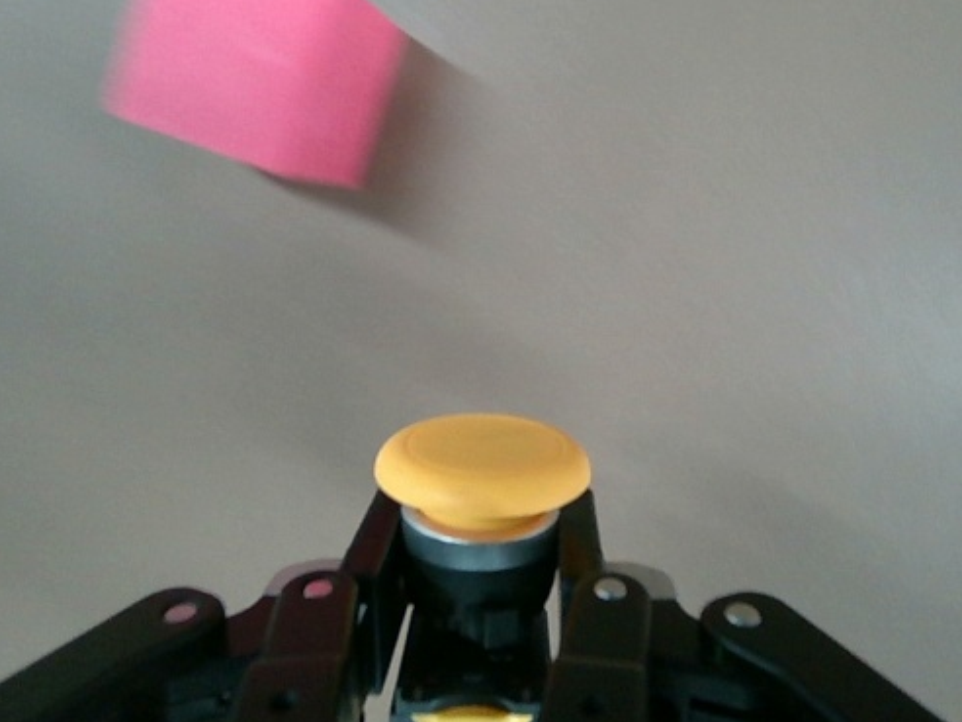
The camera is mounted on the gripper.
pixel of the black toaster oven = not in frame
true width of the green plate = green plate not visible
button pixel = (481, 472)
